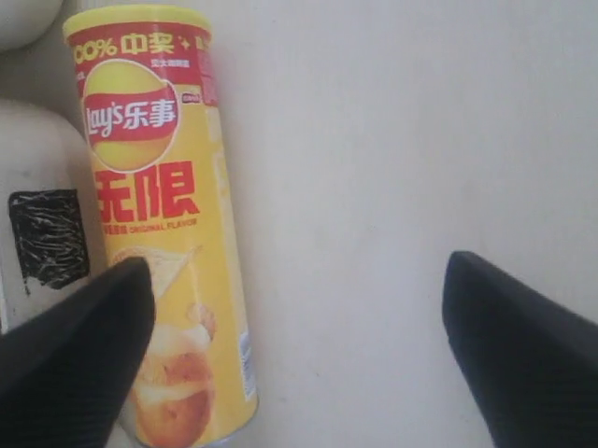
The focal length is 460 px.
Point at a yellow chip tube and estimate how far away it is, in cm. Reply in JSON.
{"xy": [163, 233], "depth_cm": 21.3}
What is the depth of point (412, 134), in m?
0.250
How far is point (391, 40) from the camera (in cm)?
24.8
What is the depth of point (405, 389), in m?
0.264
